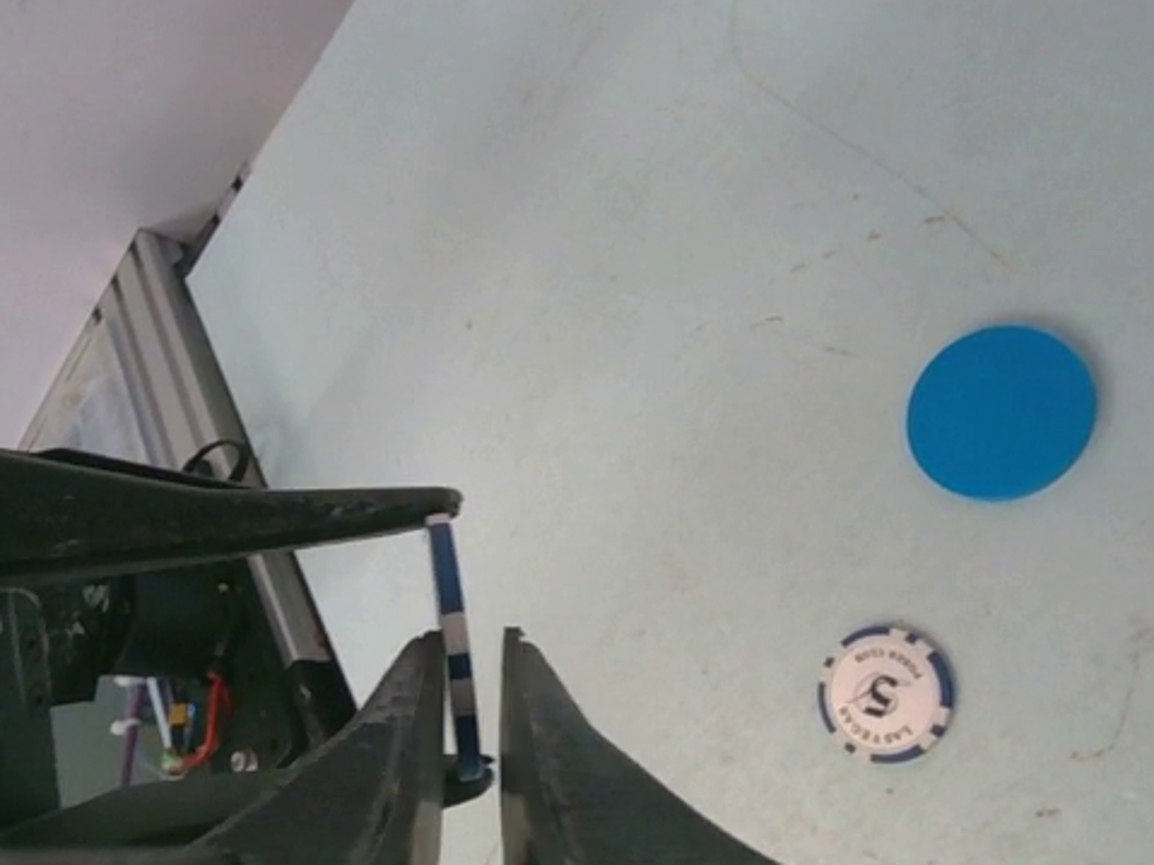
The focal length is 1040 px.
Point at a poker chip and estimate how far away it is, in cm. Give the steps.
Pixel: (887, 692)
Opposite edges: (886, 625), (886, 762)
Size in pixels = 762 − 625 = 137 px
Actual size ≈ 4.0 cm
Distance = focal length × actual size ÷ size in pixels = 1040 × 4.0 ÷ 137 = 30.4 cm
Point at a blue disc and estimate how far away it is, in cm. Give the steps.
Pixel: (1001, 418)
Opposite edges: (1001, 326), (1001, 499)
Size in pixels = 499 − 326 = 173 px
Actual size ≈ 5.0 cm
Distance = focal length × actual size ÷ size in pixels = 1040 × 5.0 ÷ 173 = 30.1 cm
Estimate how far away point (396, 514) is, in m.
0.16
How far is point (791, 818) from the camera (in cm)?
32.2
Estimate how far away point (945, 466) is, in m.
0.30
